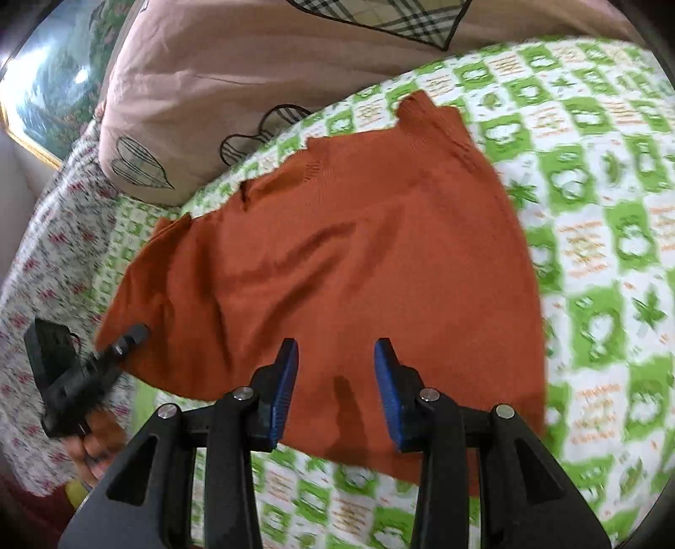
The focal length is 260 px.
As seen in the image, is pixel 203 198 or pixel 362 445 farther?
pixel 203 198

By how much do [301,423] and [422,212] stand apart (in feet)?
0.612

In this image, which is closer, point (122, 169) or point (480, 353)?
point (480, 353)

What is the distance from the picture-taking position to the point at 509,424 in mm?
60

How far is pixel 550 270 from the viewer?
4.61 inches

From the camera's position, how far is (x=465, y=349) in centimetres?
13.2

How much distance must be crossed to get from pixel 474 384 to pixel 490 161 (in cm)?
14.8

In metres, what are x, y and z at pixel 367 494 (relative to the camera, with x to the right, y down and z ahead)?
(0.023, 0.156, 0.143)

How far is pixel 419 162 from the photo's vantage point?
18.3 cm

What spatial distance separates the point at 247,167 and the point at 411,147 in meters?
0.277

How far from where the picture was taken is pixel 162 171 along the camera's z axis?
44.7 centimetres

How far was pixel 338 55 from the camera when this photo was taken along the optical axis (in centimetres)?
22.1

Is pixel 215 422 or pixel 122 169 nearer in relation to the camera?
pixel 215 422

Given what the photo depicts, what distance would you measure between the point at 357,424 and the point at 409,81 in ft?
1.053

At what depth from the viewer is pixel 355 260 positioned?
0.660 ft

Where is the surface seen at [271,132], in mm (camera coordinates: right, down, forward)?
(-97, -225, 347)

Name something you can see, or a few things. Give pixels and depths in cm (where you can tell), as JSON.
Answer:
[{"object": "bed", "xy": [599, 237]}, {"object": "orange sweater", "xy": [338, 262], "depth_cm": 21.2}, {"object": "pink pillow", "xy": [236, 80], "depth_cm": 24.7}]

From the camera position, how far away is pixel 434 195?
0.555ft
